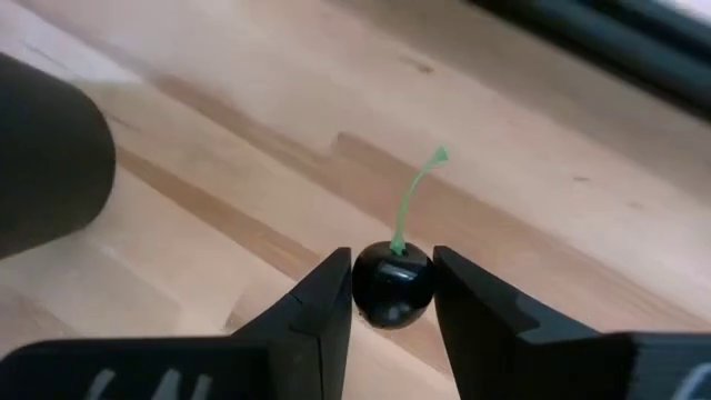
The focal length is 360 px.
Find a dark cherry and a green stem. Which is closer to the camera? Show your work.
Dark cherry: pixel (393, 278), depth ≈ 9.2 cm
Green stem: pixel (440, 157), depth ≈ 15.5 cm
Compare the depths: 9.2 < 15.5
Closer: dark cherry
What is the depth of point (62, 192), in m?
0.149
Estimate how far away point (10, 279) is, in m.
0.194
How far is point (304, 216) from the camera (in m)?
0.166
